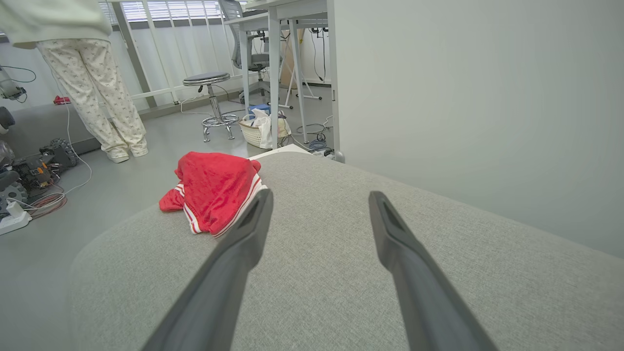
What depth does the camera see the spot at (x=218, y=21) at? A rough figure will do. Reply in plain English.
2.7 m from the camera.
Which one is more in the foreground, the spot at (x=555, y=177) or the spot at (x=284, y=72)? Reply in plain English.
The spot at (x=555, y=177) is nearer the lens.
What distance separates the spot at (x=311, y=94) from the camera? A rough figure will do. Reply in plain English.
2.7 m from the camera.
What is the distance between the camera and the spot at (x=83, y=68)? A rough figure will do. Reply in plain English.
About 1.3 m.
From the spot at (x=218, y=21), how far is the spot at (x=372, y=302)? A rough figure will do. Reply in plain English.
They're about 3.3 m apart.
